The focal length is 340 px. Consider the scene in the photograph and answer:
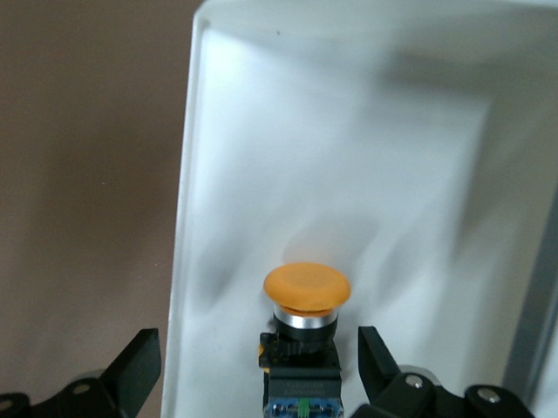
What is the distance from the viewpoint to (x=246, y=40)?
15.1 cm

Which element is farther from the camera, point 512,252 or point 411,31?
point 512,252

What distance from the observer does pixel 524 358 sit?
0.561 feet

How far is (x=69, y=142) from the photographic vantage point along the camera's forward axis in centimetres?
35.8

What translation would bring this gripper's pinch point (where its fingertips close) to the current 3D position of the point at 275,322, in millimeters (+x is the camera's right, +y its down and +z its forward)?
(8, -3, 6)

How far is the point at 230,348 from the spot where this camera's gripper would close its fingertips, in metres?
0.035

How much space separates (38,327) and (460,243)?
0.464 meters

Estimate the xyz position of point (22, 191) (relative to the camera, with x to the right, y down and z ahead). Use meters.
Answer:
(-0.286, -0.021, 0.368)

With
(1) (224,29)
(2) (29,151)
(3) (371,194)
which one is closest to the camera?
(1) (224,29)

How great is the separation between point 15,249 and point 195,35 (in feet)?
1.230

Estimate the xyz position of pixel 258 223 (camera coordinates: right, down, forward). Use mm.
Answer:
(-12, 7, 174)

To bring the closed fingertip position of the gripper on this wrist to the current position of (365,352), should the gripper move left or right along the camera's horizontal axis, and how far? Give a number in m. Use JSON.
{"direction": "right", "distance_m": 0.045}

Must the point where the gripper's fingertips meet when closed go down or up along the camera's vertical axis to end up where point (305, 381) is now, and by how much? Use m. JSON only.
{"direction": "down", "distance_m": 0.019}

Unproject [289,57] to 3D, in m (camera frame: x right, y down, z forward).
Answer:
(0.004, -0.070, 0.155)

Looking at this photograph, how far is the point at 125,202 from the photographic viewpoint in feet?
1.221

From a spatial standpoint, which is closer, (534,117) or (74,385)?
(74,385)

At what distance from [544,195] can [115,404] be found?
207mm

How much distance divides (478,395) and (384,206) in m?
0.095

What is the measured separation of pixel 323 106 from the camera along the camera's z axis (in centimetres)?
16.2

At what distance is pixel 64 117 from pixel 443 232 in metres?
0.376

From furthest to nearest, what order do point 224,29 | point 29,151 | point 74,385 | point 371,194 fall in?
1. point 29,151
2. point 371,194
3. point 224,29
4. point 74,385

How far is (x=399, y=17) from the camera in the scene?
14.4cm

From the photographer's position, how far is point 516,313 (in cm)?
17.8

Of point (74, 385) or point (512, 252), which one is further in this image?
point (512, 252)

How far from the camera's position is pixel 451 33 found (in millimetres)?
148

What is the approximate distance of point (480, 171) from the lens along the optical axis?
0.558 feet

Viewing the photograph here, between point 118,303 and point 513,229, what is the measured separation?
1.306 ft
